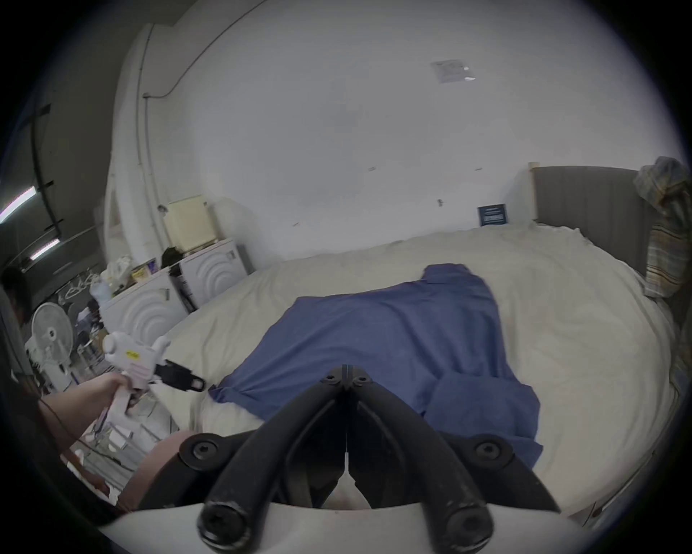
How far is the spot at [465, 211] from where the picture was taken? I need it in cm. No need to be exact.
About 101 cm.
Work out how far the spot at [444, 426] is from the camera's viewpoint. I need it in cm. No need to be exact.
21 cm.
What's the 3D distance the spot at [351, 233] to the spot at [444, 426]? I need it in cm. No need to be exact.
Estimated: 121 cm.
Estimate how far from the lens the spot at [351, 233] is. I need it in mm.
It's about 1313 mm away.
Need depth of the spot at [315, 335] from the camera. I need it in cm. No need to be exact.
Roughly 48 cm.
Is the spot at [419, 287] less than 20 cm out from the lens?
no
